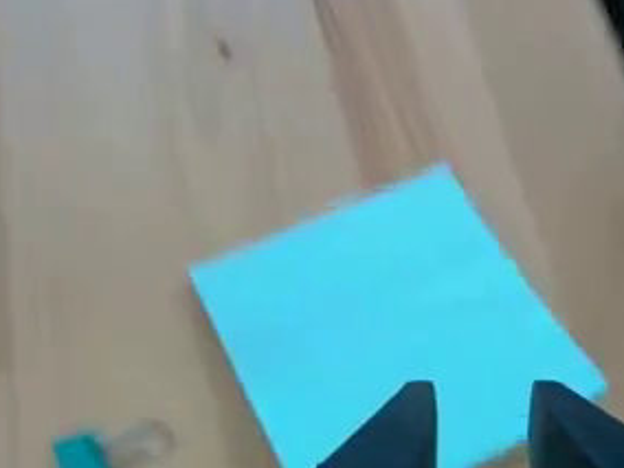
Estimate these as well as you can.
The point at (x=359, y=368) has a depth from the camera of one hundred seventy-four millimetres.
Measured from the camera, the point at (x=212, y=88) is two hundred seventeen millimetres away.
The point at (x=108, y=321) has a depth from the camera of one hundred eighty-six millimetres.
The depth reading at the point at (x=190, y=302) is one hundred eighty-eight millimetres.
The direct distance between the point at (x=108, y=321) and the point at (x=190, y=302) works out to twenty millimetres.
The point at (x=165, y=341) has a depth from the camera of one hundred eighty-three millimetres.
